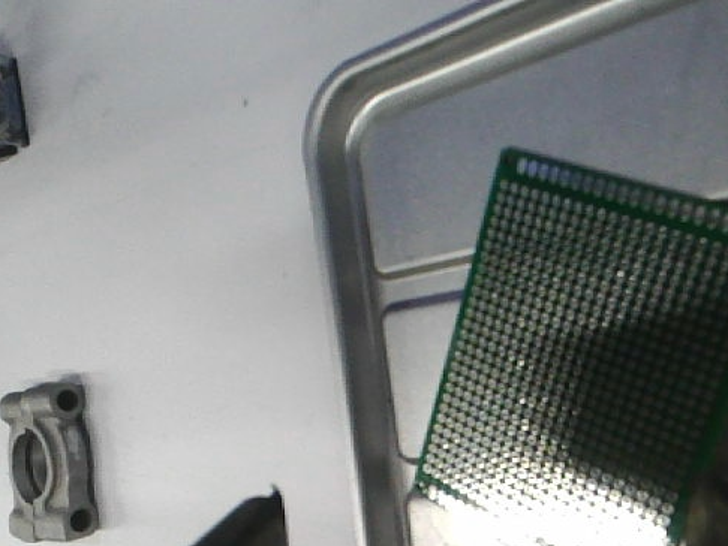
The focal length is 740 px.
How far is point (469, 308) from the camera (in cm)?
15.8
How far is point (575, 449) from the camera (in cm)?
14.6
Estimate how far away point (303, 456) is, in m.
0.196
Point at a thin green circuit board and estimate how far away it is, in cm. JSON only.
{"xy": [617, 295], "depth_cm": 13.9}
